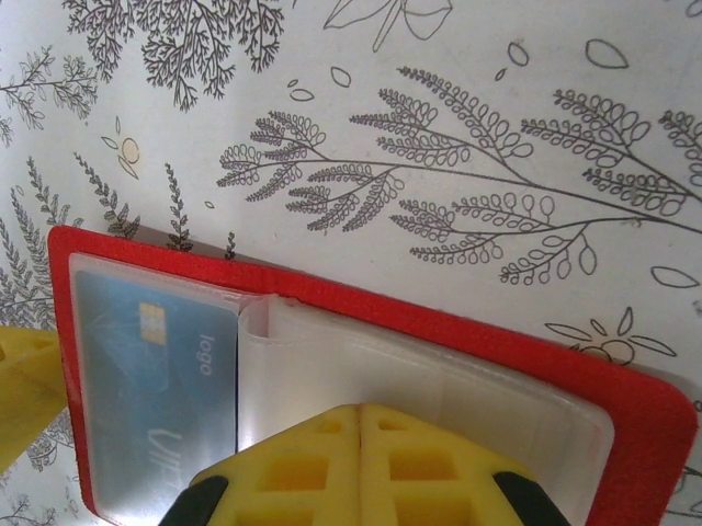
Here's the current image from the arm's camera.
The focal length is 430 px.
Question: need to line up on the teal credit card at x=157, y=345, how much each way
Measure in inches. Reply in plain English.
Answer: I'd say 2.1 inches left and 0.1 inches up.

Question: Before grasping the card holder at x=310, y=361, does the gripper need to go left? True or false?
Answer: true

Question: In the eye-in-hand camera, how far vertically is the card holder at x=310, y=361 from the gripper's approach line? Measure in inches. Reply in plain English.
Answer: Approximately 0.4 inches up.

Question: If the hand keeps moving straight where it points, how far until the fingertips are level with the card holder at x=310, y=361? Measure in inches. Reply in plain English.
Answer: About 0.4 inches.

